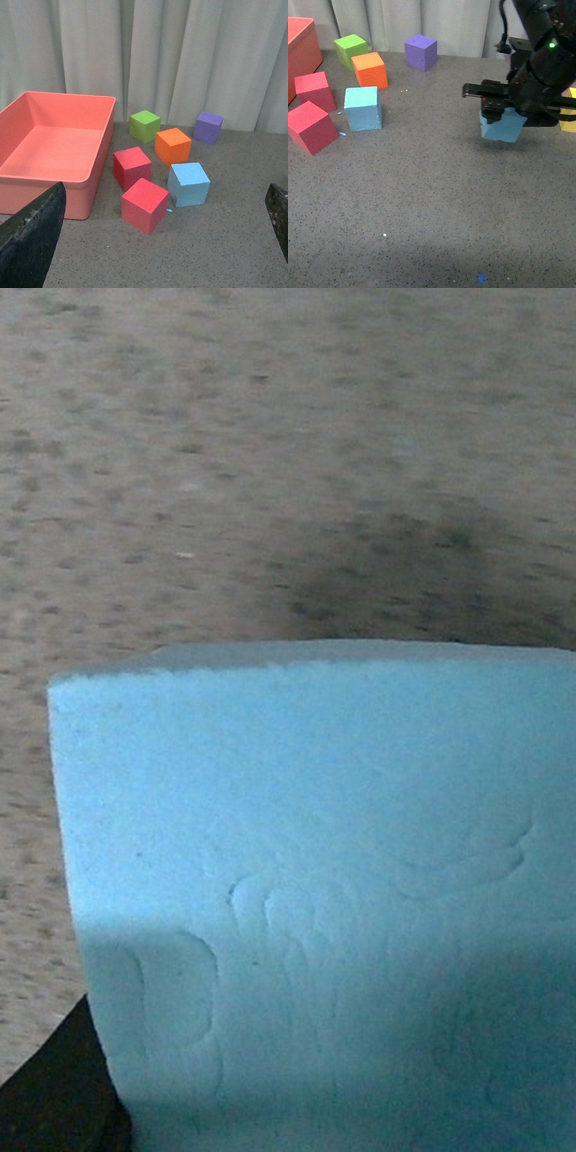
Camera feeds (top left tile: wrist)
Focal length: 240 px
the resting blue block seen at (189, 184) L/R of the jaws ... right
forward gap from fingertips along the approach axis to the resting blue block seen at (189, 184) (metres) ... 0.261
